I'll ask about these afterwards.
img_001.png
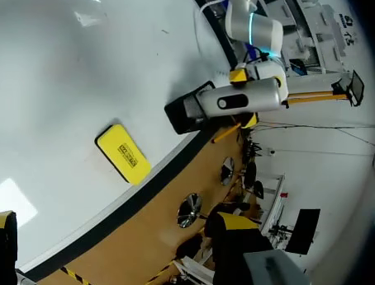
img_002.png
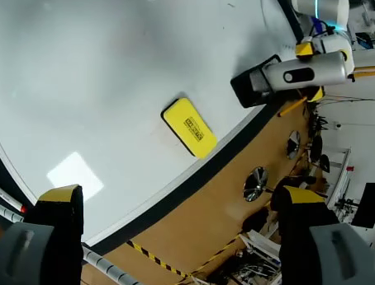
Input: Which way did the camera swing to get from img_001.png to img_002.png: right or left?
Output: left
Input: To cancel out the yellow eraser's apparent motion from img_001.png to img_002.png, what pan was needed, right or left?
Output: right
